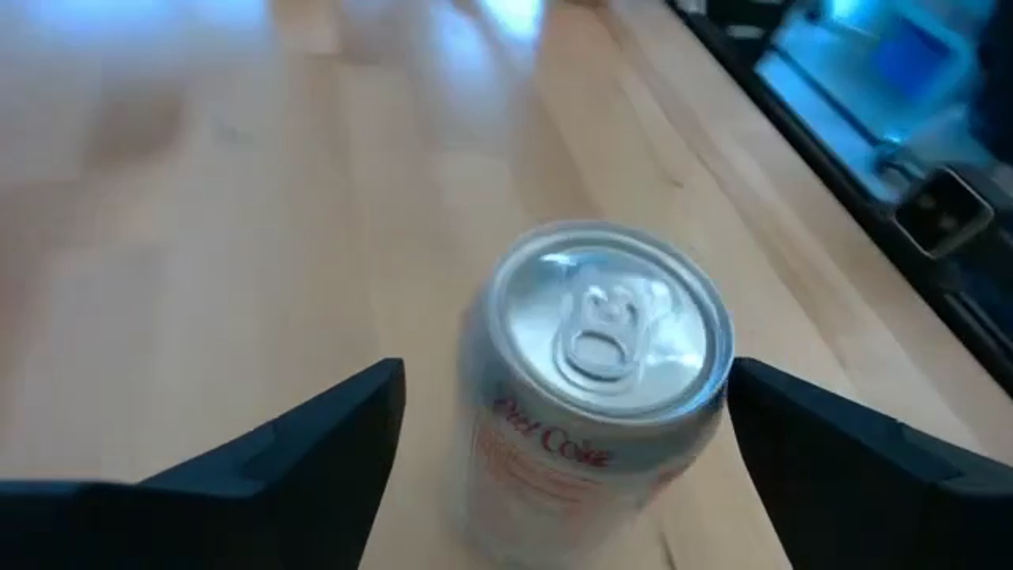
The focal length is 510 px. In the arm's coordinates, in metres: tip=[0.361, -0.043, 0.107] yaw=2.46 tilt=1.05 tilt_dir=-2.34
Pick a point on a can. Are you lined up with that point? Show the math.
Can: pixel (595, 338)
Spot straight below the gripper: (558, 380)
Gap right in the image ≈ 0.005 m
Gap up in the image ≈ 0.002 m
Image right, in the arm's axes = (cos(yaw), sin(yaw)) = (cos(2.46), sin(2.46)) = (-0.777, 0.630)
Image up, in the arm's axes = (-sin(yaw), cos(yaw)) = (-0.630, -0.777)
Move = gap right · image right + gap up · image up = 0.005 · (-0.777, 0.630) + 0.002 · (-0.630, -0.777) = (-0.005, 0.002) m
Goal = tip + move = (0.361, -0.043) + (-0.005, 0.002) = (0.356, -0.041) m
Length of the move = √((-0.005)² + 0.002²) = 0.005 m
Lined up (within 0.02 m)? 0.005 < 0.02, so yes
